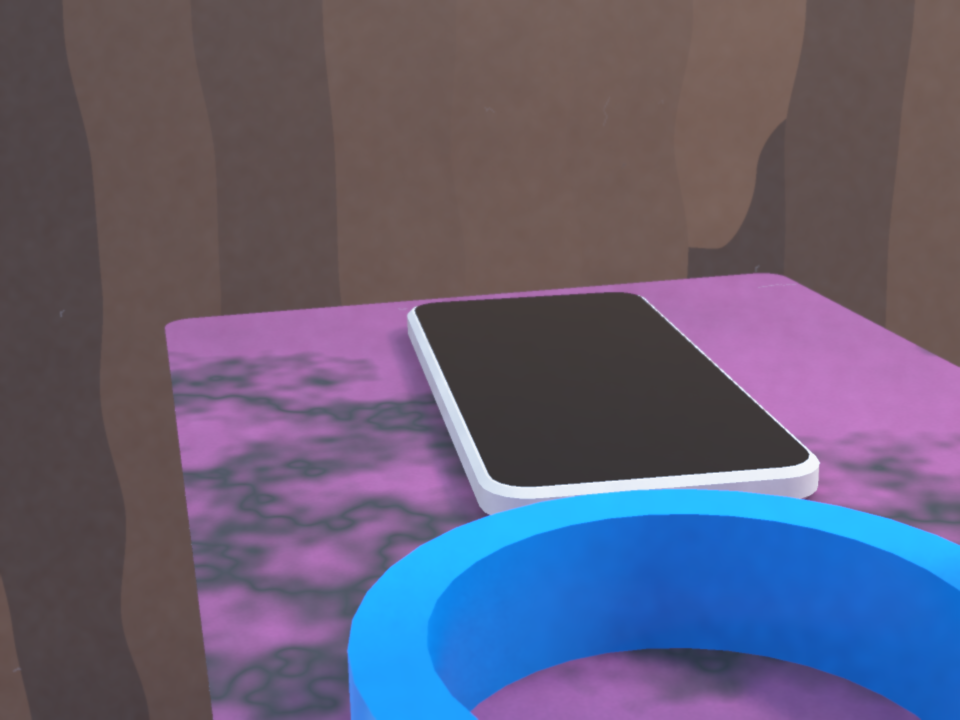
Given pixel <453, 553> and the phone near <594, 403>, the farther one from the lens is the phone near <594, 403>.
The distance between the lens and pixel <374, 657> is 18 cm.
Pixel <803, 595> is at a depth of 22 cm.
